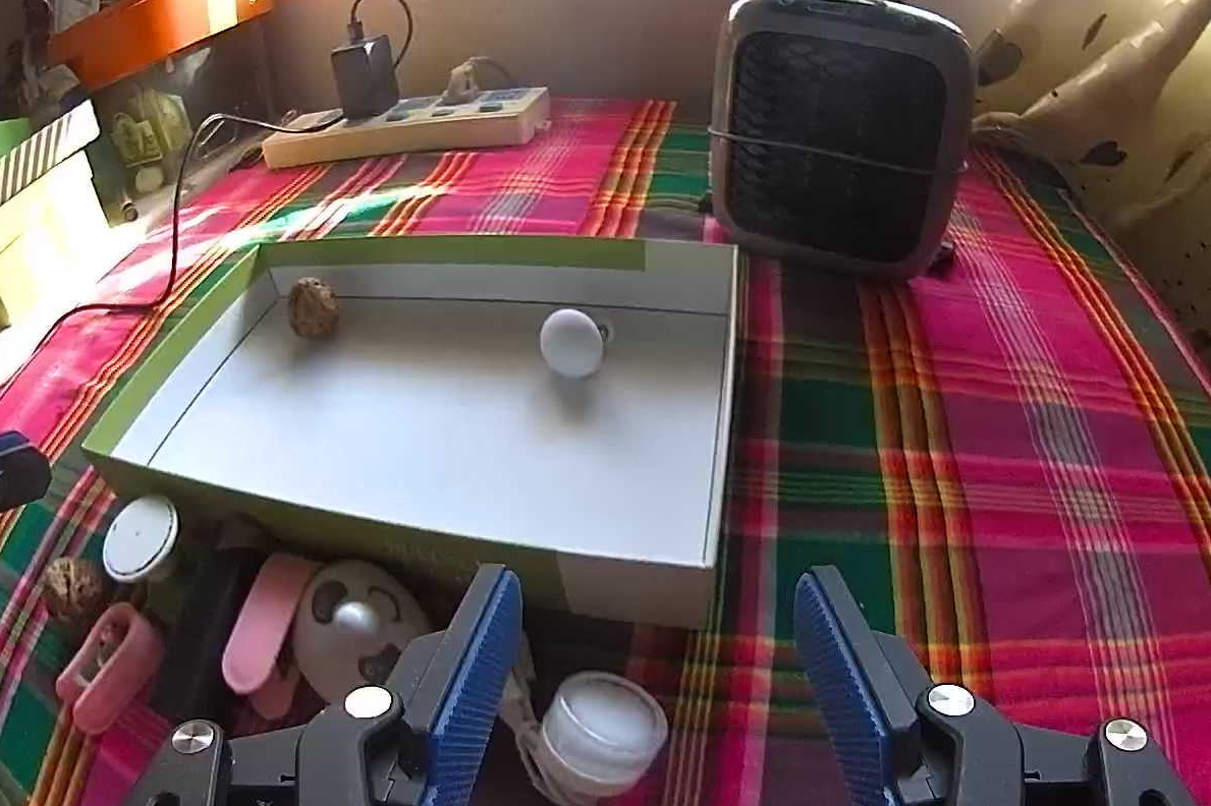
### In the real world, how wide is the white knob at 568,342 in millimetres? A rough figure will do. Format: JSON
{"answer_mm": 24}

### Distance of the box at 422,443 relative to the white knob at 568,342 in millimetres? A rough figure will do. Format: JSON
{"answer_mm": 65}

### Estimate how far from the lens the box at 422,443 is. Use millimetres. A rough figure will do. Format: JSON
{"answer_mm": 218}

